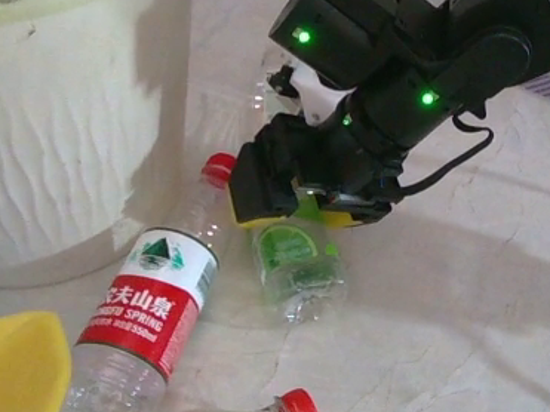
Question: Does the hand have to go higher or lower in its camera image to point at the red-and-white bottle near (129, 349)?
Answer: down

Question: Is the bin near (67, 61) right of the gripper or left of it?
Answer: left

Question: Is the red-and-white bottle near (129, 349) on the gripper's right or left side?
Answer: left

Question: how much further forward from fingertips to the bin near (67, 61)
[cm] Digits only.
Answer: 22.0

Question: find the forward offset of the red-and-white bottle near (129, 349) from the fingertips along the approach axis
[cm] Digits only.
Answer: 18.4

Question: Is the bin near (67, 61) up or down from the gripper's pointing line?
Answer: down

